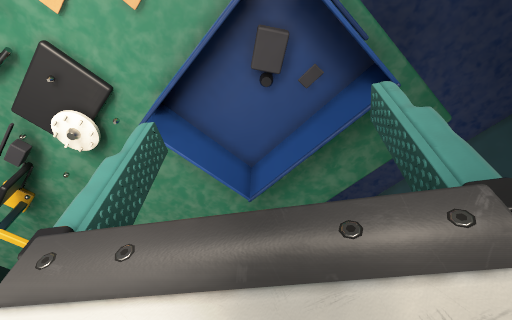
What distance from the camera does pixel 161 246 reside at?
0.214 feet

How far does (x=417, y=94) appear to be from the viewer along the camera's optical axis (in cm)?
77.3

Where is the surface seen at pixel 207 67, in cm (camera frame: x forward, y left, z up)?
(73.5, 12.4, 23.6)

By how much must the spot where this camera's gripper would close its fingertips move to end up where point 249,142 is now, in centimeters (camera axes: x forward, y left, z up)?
(72.0, 2.2, 3.2)

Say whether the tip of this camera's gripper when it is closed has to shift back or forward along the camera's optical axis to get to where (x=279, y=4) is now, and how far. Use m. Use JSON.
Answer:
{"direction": "forward", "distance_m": 0.493}

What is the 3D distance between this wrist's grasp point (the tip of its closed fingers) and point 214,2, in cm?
61.2

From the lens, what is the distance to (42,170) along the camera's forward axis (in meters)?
0.975

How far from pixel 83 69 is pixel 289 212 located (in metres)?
0.845

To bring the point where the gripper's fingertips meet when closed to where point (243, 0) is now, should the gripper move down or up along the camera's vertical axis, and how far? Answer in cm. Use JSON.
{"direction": "up", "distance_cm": 33.5}

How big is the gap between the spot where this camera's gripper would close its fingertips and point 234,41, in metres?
0.607

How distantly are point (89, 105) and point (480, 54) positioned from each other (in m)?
1.725

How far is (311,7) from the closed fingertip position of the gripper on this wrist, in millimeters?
602

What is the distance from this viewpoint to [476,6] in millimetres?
1293

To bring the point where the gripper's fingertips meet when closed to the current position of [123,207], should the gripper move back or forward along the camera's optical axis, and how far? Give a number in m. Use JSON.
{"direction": "back", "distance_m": 0.034}

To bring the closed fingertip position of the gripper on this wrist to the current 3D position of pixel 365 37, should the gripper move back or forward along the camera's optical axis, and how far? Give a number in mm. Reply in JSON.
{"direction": "forward", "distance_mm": 411}

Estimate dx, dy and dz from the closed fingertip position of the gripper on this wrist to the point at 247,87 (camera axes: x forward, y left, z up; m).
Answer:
(0.614, 0.025, 0.172)

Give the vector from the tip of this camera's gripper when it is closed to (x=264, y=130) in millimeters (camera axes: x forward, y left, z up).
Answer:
(693, -23, 66)

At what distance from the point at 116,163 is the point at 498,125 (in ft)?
6.845

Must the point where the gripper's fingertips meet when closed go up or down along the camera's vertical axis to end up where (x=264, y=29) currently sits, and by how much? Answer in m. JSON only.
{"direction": "up", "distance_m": 0.274}

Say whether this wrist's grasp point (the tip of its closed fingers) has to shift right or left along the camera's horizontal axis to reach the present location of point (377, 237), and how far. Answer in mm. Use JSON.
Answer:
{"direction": "right", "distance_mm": 21}
